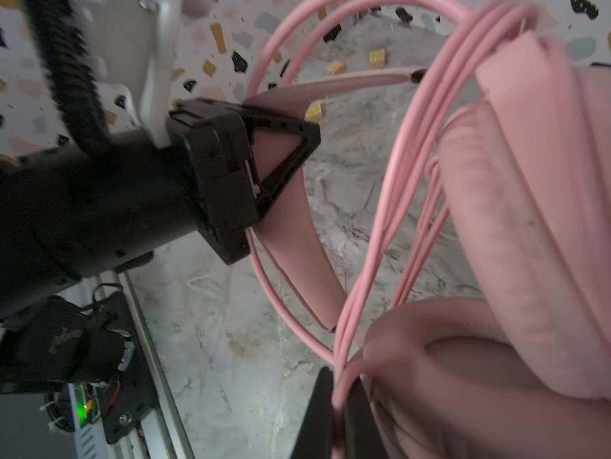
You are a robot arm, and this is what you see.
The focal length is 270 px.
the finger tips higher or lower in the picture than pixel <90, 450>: Higher.
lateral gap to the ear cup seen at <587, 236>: Right by 6 cm.
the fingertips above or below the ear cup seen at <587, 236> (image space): Below.
